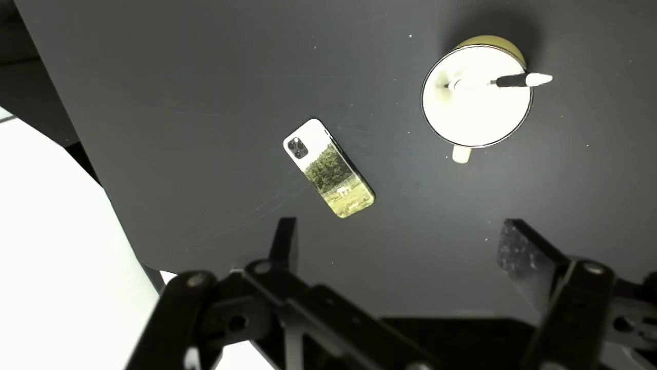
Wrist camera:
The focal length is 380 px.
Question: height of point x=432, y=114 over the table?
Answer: 0.090 m.

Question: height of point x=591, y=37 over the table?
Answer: 0.000 m.

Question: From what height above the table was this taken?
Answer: 0.452 m.

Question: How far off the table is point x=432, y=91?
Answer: 0.088 m.

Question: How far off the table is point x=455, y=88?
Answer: 0.083 m.

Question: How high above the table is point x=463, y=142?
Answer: 0.092 m.

